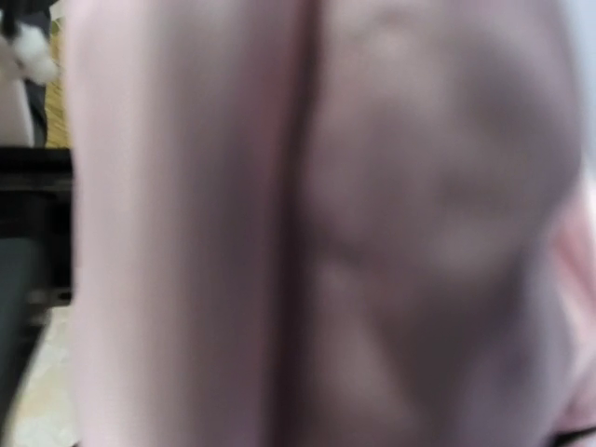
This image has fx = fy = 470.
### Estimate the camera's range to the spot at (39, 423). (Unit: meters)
0.311 meters

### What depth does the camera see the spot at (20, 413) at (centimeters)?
30.6 centimeters

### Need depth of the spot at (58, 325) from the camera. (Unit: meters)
0.355 meters

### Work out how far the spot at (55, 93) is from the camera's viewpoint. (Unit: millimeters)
446 millimeters

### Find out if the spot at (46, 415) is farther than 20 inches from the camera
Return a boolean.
false

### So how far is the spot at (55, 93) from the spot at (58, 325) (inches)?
9.5 inches

